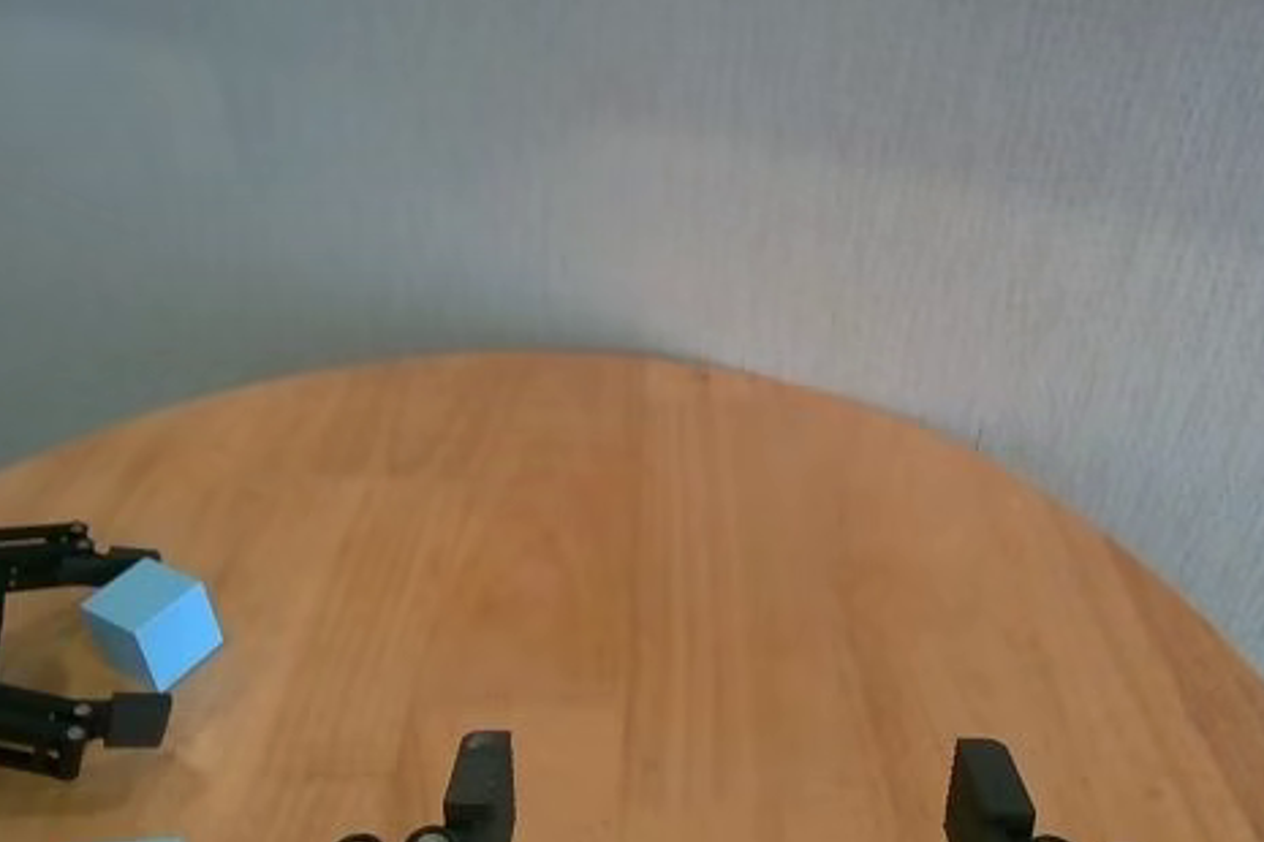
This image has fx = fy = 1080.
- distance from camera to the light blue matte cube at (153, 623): 36.8 centimeters
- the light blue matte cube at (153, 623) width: 3.8 centimeters
